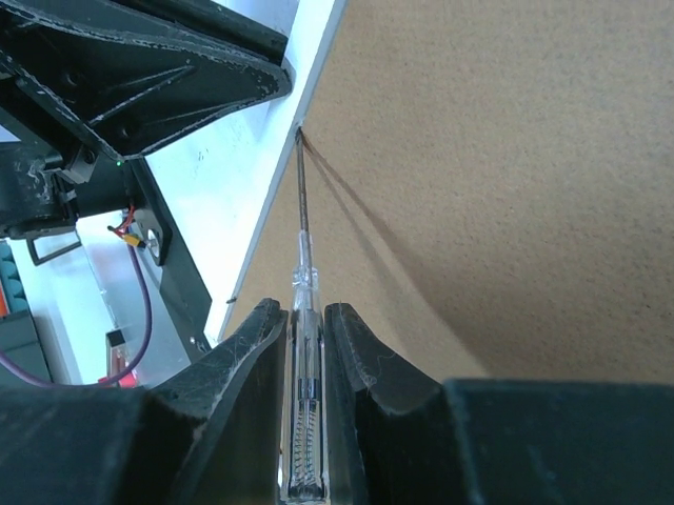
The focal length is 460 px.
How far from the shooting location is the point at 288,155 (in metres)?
0.20

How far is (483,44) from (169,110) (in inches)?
4.95

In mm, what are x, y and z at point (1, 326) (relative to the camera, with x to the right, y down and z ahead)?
(-1633, 362, 2124)

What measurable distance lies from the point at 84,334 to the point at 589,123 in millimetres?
2662

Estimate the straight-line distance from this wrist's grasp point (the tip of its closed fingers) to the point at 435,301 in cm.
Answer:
4.4

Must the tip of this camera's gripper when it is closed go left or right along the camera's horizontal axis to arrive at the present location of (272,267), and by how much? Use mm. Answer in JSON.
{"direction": "left", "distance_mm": 24}

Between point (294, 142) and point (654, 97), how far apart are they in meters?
0.13

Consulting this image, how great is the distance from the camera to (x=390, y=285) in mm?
173

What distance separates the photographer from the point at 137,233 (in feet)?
1.72

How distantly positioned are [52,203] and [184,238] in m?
0.13

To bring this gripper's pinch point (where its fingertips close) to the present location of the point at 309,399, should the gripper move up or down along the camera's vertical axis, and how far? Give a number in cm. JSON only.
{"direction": "down", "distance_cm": 2.0}

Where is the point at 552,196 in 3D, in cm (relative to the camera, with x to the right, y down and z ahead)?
(5.3, -1.4, 11.6)

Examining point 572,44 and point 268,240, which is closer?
point 572,44

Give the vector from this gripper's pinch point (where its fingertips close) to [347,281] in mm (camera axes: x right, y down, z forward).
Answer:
(14, -6, 46)

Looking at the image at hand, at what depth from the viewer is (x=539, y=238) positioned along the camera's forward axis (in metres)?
0.12

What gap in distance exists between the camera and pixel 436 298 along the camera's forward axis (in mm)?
156

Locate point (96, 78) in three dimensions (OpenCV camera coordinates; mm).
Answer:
(-92, -67, 169)

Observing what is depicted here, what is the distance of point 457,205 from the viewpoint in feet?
0.46

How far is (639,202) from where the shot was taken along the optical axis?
101mm

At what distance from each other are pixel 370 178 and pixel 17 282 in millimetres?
2829

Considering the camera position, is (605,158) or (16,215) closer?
(605,158)

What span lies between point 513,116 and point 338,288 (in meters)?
0.11

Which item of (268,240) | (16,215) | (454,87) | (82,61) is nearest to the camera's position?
(454,87)

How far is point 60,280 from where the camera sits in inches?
95.39

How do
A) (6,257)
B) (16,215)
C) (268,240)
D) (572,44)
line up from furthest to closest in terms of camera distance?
(6,257), (16,215), (268,240), (572,44)

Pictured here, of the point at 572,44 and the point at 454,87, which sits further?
the point at 454,87

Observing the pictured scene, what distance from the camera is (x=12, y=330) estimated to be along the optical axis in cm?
212.8
